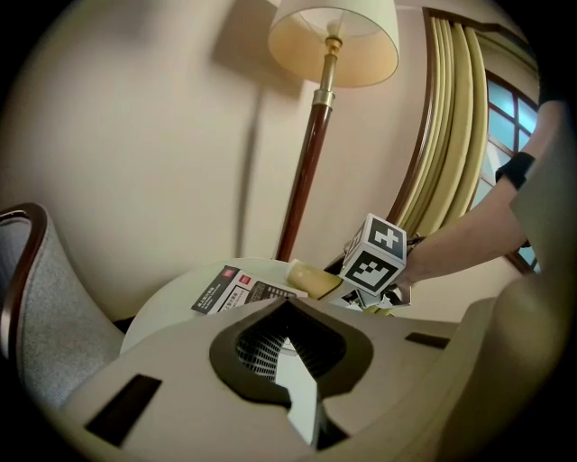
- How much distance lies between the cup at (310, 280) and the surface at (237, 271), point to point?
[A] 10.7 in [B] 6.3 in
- [B]
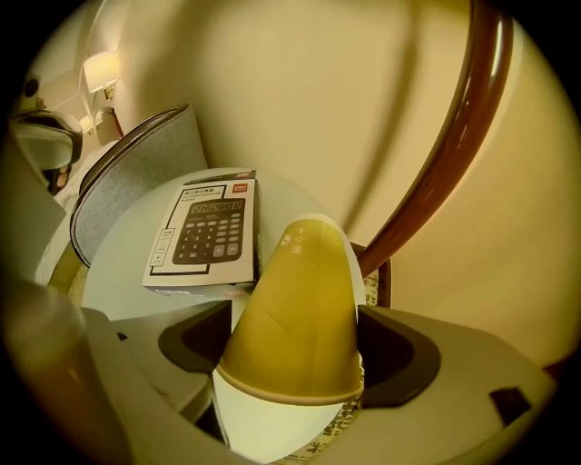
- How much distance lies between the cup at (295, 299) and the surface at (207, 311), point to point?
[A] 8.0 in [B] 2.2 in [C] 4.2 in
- [B]
